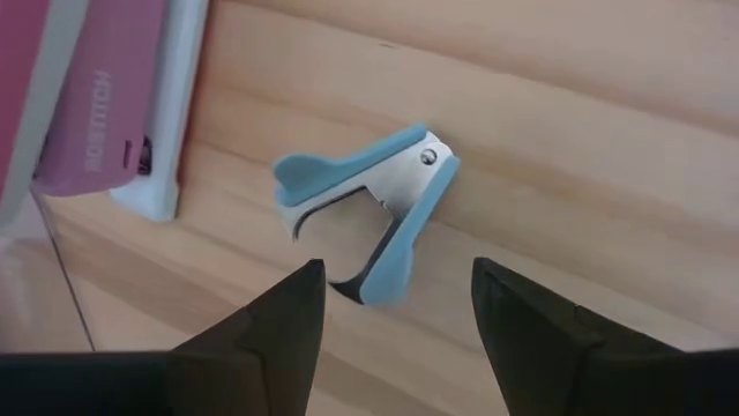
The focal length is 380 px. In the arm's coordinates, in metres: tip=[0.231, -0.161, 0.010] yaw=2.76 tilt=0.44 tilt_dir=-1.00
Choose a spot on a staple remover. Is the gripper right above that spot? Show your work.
Staple remover: at (398, 177)
Where the gripper would land: (402, 274)
Gap right in the picture ≈ -0.003 m
Gap up in the picture ≈ 0.028 m
Picture right, in the arm's axes = (cos(yaw), sin(yaw)) = (cos(2.76), sin(2.76)) = (-0.928, 0.372)
Picture up, in the arm's axes = (-sin(yaw), cos(yaw)) = (-0.372, -0.928)
Move = gap right * picture right + gap up * picture up = -0.003 * (-0.928, 0.372) + 0.028 * (-0.372, -0.928) = (-0.008, -0.027) m
Goal = tip + move = (0.231, -0.161) + (-0.008, -0.027) = (0.223, -0.188) m
Distance to move = sqrt((-0.008)^2 + (-0.027)^2) = 0.028 m
Lined up (within 0.02 m)? 0.028 >= 0.02, so no
